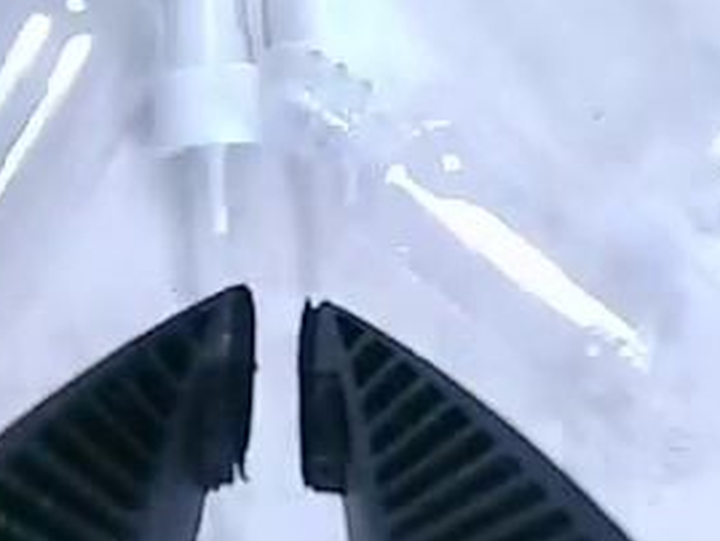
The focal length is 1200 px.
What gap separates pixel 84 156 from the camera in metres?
0.265

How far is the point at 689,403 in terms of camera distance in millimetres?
281

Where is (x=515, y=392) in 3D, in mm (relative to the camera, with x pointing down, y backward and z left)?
(28, -277, -35)

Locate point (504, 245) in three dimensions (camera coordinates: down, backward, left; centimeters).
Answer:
(-0.6, -27.6, -3.3)

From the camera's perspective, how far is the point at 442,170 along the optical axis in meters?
0.274

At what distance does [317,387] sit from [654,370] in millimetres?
170

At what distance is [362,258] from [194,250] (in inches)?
1.48

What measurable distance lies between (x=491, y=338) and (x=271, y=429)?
54 mm

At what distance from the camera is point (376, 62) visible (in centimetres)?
27.1

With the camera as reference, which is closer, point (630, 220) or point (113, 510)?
point (113, 510)

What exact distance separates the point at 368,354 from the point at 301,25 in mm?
148

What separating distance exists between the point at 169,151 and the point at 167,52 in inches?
0.85

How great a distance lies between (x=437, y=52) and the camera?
0.273 meters

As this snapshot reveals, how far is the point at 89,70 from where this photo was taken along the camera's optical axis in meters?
0.263

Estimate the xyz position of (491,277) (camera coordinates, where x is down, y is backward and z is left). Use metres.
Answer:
(0.001, -0.276, -0.030)

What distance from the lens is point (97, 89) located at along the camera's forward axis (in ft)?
0.862

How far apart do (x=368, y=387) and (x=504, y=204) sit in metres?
0.158

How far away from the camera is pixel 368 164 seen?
0.881 feet

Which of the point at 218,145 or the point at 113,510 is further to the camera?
the point at 218,145

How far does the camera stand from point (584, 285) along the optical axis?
0.278 m
